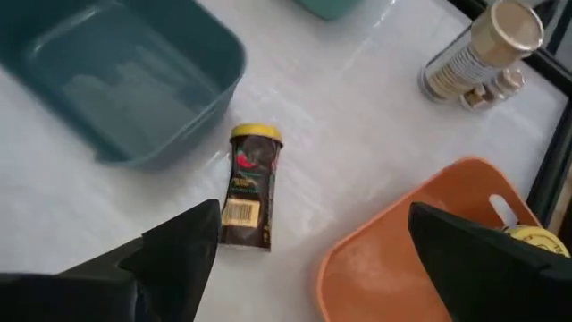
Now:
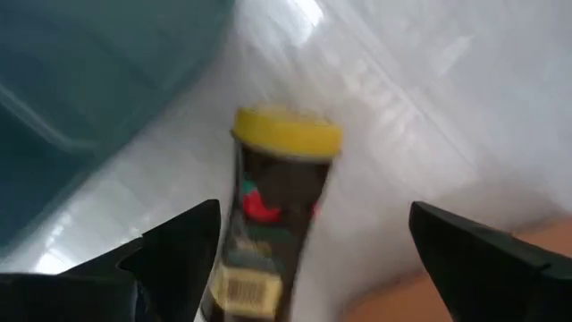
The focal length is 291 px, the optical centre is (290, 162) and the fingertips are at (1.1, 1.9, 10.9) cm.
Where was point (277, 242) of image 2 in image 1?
[256, 179]
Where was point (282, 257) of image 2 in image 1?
[259, 187]
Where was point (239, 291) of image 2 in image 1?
[237, 211]
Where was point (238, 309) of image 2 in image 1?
[236, 223]
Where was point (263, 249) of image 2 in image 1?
[249, 184]
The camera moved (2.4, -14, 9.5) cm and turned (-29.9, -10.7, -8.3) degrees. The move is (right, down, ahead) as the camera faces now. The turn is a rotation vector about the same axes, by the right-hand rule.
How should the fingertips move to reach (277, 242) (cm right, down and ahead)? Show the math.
In image 1: (256, 179)
Lens distortion: small
With the camera's turn undone = (256, 179) rotated by (29.9, 10.7, 8.3) degrees = (321, 15)
Shift in y = 15 - 242 = -227 px
Pixels from centre = 15 - 162 = -147 px
Depth = (focal length · move down - pixels from centre · move ahead) / shift = (291 · (-14) - (-147) · 9.5) / (-227) = (-4074 - (-1396.5)) / (-227) = -2677.5 / (-227) = 11.8 cm
Right of the camera = (x - centre x) · depth / focal length = (277 - 290) · 11.8 / 291 = -0.5 cm
Down from the camera = (y - centre y) · depth / focal length = (242 - 162) · 11.8 / 291 = 3.2 cm
From the fingertips = (right, down, depth) - fingertips = (-0.5, 3.2, 11.8) - (1.1, 1.9, 10.9) = (-1.6, 1.3, 0.9) cm
Between the fingers? maybe
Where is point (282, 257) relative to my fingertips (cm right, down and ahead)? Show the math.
In image 1: (259, 187)
Lens distortion: small
With the camera's turn undone = (259, 187) rotated by (29.9, 10.7, 8.3) degrees = (323, 25)
Shift in y = 25 - 257 = -232 px
Pixels from centre = 25 - 162 = -137 px
Depth = (focal length · move down - pixels from centre · move ahead) / shift = (291 · (-14) - (-137) · 9.5) / (-232) = (-4074 - (-1301.5)) / (-232) = -2772.5 / (-232) = 12.0 cm
Right of the camera = (x - centre x) · depth / focal length = (282 - 290) · 12.0 / 291 = -0.3 cm
Down from the camera = (y - centre y) · depth / focal length = (257 - 162) · 12.0 / 291 = 3.9 cm
From the fingertips = (right, down, depth) - fingertips = (-0.3, 3.9, 12.0) - (1.1, 1.9, 10.9) = (-1.4, 2.0, 1.1) cm
Between the fingers? no
